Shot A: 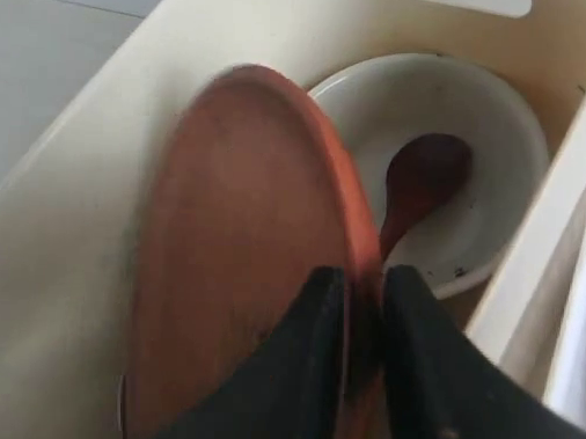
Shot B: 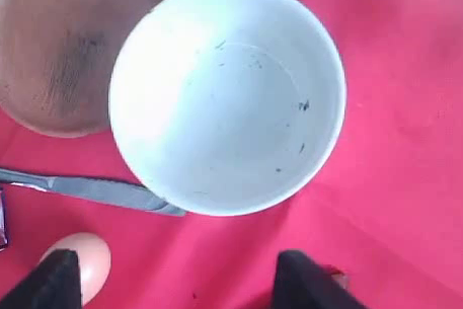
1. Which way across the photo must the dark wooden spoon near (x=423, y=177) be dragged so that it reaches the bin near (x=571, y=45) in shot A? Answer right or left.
right
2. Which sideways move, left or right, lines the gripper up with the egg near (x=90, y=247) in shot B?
left
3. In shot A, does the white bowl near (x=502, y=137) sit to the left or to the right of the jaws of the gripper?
right
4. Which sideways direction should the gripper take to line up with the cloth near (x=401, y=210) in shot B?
right
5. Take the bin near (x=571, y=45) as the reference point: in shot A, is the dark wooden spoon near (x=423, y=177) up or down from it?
down
